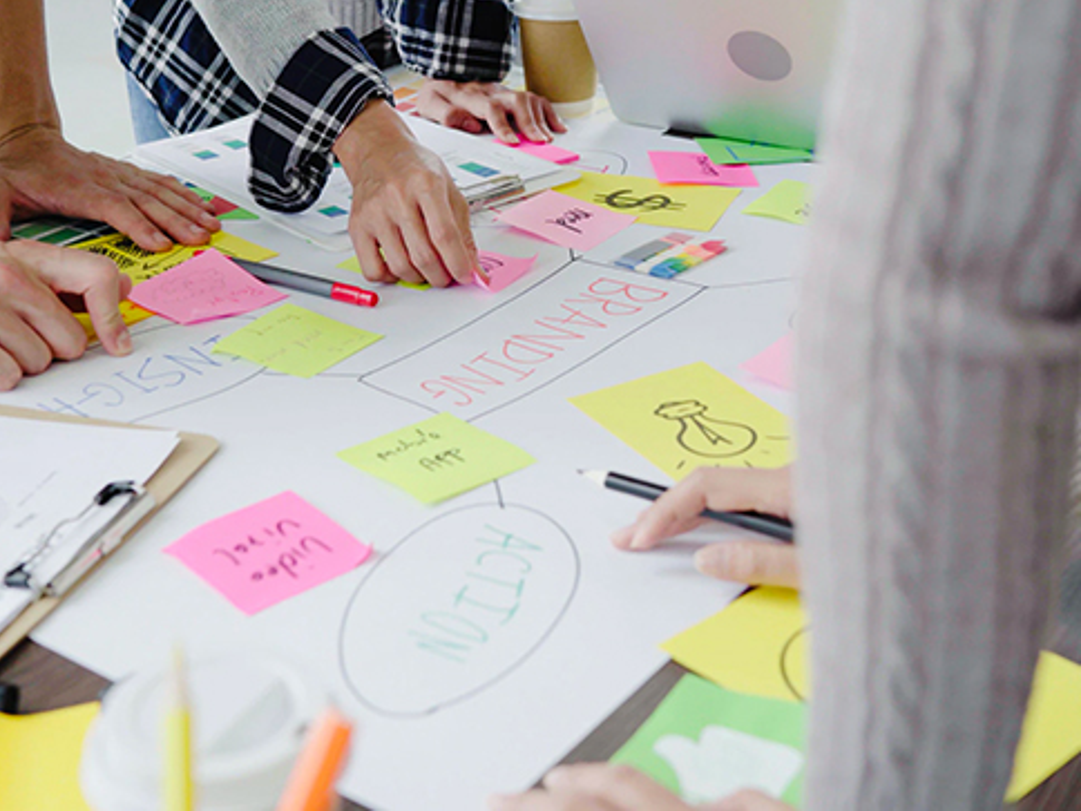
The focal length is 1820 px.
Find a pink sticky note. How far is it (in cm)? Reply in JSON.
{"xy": [269, 552], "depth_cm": 90.6}
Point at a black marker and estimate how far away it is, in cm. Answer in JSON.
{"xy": [659, 490], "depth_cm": 92.5}
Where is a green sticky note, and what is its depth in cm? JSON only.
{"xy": [438, 459], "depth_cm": 97.6}
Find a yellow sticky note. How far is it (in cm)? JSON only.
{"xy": [691, 421], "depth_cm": 100.7}
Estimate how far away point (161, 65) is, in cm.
161.7
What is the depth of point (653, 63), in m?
1.446
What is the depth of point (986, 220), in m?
0.568
